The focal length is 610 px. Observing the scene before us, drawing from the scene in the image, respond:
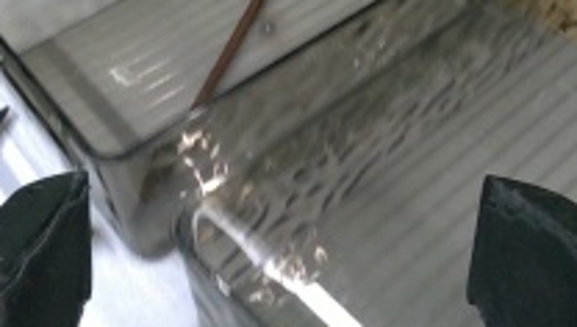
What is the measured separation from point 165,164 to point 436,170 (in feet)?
0.43

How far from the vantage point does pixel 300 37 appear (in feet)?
1.06

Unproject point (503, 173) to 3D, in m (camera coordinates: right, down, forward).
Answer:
(0.093, 0.004, 0.277)

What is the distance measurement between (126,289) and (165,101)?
0.10 metres

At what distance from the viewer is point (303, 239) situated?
25.5 centimetres

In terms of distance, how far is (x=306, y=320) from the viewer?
236 millimetres

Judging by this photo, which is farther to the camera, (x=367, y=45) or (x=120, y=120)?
(x=120, y=120)

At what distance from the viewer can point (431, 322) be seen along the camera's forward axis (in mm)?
237

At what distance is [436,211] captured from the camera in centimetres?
26.5

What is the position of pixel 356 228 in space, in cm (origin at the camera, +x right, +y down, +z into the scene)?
(2.8, 2.7, 25.9)

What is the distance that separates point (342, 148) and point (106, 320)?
11.5 cm

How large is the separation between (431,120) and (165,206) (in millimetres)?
131

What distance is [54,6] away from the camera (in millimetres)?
310

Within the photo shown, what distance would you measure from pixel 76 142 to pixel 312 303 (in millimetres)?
111

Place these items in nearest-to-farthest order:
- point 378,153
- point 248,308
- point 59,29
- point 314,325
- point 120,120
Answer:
point 248,308
point 314,325
point 378,153
point 120,120
point 59,29

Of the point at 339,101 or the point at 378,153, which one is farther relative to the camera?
the point at 378,153

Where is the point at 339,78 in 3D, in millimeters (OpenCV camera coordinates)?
(20, -34, 247)

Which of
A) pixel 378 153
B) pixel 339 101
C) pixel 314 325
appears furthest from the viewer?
pixel 378 153

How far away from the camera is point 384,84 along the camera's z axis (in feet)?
0.73

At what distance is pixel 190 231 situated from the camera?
0.17 metres

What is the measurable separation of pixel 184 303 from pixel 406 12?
146 mm

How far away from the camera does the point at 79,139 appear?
0.624 feet

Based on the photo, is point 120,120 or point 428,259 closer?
point 428,259
